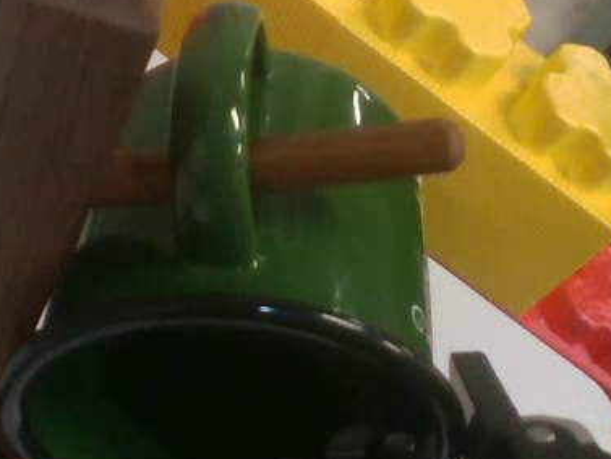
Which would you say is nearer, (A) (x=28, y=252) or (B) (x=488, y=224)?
(A) (x=28, y=252)

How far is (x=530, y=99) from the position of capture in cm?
85.5

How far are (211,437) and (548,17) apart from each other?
76.34 inches

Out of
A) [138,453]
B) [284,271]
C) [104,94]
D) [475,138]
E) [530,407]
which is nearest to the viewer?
[104,94]

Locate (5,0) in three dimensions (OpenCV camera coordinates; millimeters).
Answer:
(-39, -30, 126)

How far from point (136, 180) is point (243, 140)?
21 mm

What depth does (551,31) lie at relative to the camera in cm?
200.6

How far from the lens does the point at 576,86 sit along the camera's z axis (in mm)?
861

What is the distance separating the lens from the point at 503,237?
0.898 meters

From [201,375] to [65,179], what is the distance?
89 mm

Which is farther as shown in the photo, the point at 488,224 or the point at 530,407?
the point at 488,224

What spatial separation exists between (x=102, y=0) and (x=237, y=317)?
5.1 cm

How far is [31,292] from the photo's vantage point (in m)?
0.173

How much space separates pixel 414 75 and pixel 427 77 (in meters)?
0.014

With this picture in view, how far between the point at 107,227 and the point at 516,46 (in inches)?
31.49

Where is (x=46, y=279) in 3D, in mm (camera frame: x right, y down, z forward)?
(-46, 9, 171)

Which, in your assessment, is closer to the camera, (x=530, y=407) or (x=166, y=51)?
(x=530, y=407)

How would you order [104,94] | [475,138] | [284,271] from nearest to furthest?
[104,94], [284,271], [475,138]

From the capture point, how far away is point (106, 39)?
0.131 m

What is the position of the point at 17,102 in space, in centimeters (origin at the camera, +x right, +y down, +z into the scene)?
(-4.1, -1.8, 13.8)

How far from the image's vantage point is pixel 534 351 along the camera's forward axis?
1.889ft

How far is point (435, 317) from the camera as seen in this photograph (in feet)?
1.819

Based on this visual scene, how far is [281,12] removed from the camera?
33.54 inches
